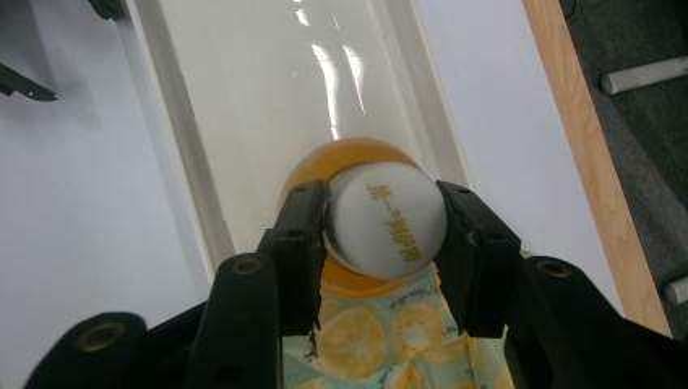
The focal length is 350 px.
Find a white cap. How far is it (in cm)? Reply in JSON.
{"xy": [385, 213], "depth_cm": 8.8}
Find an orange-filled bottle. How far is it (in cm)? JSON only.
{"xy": [339, 158], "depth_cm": 13.0}
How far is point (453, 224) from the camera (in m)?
0.087
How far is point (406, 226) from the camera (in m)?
0.089
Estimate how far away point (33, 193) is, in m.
0.238
